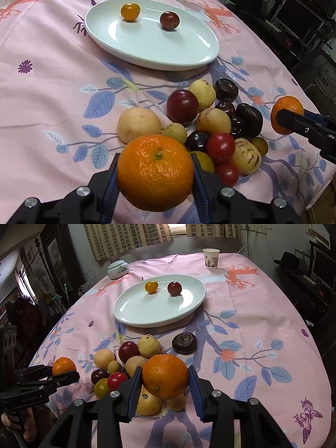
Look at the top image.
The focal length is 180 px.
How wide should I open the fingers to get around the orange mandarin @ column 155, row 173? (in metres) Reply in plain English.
The orange mandarin @ column 155, row 173 measures 0.045 metres across.

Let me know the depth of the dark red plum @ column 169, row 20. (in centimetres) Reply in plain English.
The camera sees the dark red plum @ column 169, row 20 at a depth of 33.6 centimetres.

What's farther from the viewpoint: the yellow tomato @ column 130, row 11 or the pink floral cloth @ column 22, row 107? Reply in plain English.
Comparing the pink floral cloth @ column 22, row 107 and the yellow tomato @ column 130, row 11, the more distant object is the yellow tomato.

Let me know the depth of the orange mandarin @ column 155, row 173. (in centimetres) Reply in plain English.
The depth of the orange mandarin @ column 155, row 173 is 9.4 centimetres.

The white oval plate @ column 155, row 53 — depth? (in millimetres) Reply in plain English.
Relative to the camera, the white oval plate @ column 155, row 53 sits at a depth of 293 millimetres.

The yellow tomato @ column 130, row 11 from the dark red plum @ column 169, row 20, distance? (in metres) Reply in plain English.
The straight-line distance between the yellow tomato @ column 130, row 11 and the dark red plum @ column 169, row 20 is 0.081 metres.

